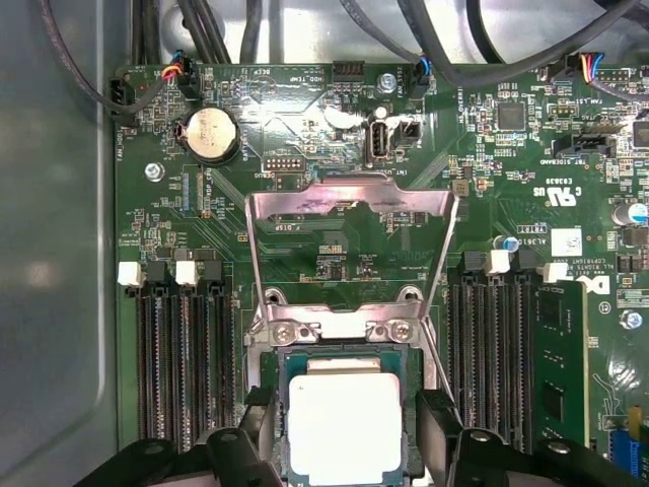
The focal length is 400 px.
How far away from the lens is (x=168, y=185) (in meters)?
0.162

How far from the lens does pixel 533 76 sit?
168mm

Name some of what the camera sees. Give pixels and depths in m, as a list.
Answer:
- load plate (351, 198): 0.162 m
- motherboard (334, 153): 0.165 m

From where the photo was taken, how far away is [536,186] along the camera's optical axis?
0.167m

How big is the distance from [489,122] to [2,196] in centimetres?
17.1

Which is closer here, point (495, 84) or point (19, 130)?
point (19, 130)

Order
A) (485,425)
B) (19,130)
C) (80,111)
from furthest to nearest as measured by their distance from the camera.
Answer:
(485,425)
(80,111)
(19,130)

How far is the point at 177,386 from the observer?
16.0cm

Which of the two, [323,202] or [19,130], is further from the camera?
[323,202]

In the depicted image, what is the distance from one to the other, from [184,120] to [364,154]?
7.3 centimetres

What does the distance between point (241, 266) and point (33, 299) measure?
70 mm

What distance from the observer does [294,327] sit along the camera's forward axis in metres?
0.158

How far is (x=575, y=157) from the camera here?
0.168 metres

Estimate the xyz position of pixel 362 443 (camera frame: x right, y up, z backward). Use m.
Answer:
(0.015, -0.076, -0.155)

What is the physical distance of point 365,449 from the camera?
15.5cm

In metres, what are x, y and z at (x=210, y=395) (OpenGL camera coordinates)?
(-0.046, -0.059, -0.160)

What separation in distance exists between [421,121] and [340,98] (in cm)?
3.5

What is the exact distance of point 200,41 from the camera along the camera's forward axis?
0.565 feet
